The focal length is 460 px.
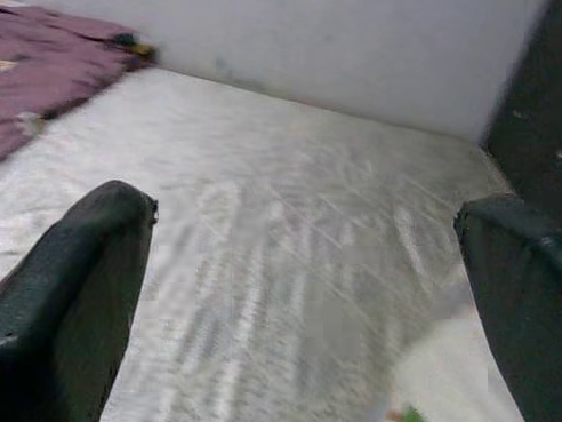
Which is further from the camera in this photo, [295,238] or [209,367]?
[295,238]

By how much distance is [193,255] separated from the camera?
721mm

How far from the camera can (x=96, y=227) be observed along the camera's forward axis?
0.241 ft

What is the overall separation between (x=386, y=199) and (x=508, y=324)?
3.061ft

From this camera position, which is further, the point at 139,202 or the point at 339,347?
the point at 339,347

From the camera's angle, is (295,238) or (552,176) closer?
(295,238)

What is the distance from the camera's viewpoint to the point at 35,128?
0.926 metres

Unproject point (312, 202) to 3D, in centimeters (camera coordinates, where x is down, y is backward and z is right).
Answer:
(-1.6, -92.6, 6.2)

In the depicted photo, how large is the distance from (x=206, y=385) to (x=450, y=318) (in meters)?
0.296

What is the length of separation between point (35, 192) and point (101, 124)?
29.8 centimetres

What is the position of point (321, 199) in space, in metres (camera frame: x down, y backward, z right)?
(-0.023, -0.942, 0.081)

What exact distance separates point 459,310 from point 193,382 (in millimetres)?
328

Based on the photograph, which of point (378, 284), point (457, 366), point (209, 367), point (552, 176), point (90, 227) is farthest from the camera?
point (552, 176)

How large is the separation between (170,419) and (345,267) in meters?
0.380

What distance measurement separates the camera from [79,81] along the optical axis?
1.113 m

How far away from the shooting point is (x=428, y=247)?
2.894 ft

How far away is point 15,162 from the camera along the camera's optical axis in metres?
0.829

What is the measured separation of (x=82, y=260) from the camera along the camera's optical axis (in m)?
0.066

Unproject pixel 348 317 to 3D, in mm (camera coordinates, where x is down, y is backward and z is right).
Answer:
(153, -685, 98)

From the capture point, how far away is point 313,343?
0.628 metres

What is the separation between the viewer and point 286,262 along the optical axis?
75.6 cm

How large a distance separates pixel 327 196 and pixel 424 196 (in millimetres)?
242

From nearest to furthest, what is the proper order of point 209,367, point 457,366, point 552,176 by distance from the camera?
point 457,366, point 209,367, point 552,176
